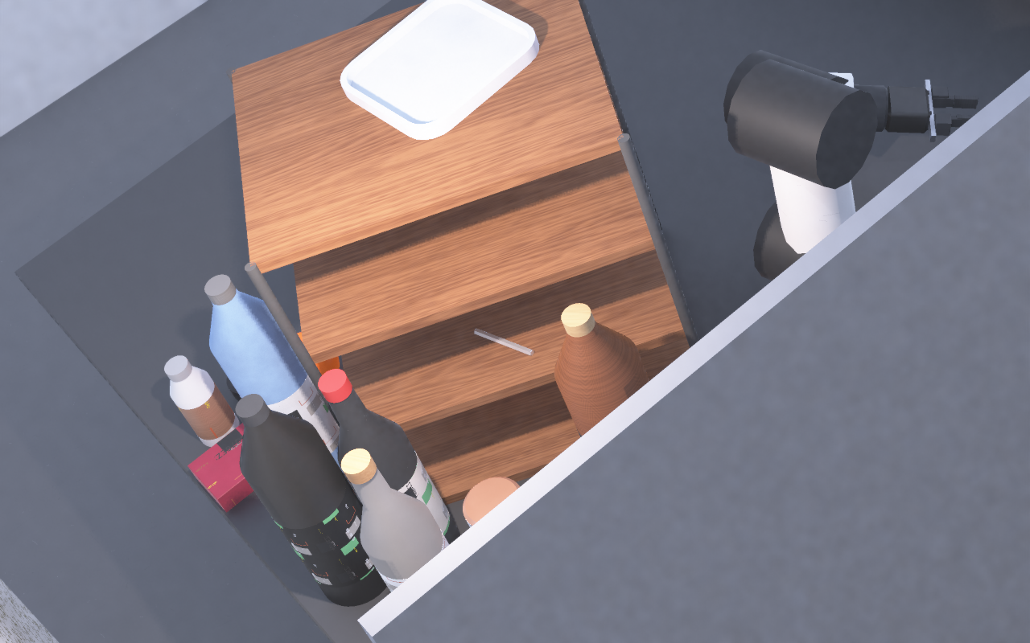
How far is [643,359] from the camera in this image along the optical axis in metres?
2.099

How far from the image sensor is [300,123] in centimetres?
187.5

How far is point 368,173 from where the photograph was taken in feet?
5.881

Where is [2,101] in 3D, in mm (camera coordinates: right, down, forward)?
(-1162, -498, 4114)

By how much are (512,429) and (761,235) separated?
370 mm

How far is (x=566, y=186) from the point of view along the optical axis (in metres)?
1.907

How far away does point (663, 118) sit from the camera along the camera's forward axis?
237.5 cm

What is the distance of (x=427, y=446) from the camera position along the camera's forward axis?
2.109 meters

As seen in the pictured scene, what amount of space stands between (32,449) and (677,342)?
1769 mm

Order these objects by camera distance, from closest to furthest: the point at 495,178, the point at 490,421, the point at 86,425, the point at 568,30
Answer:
the point at 495,178 < the point at 568,30 < the point at 490,421 < the point at 86,425

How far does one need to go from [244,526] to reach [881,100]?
0.889 m

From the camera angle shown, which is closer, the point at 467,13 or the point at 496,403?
the point at 467,13

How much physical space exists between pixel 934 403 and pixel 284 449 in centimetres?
65.1

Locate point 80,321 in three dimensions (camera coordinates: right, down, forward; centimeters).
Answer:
(-58.6, -0.1, 245.2)

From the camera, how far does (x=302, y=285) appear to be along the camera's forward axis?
1.926m

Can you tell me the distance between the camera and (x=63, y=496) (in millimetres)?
3358

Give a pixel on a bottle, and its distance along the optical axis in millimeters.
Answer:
(307, 500), 1867 millimeters

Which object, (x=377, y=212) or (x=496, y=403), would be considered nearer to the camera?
(x=377, y=212)
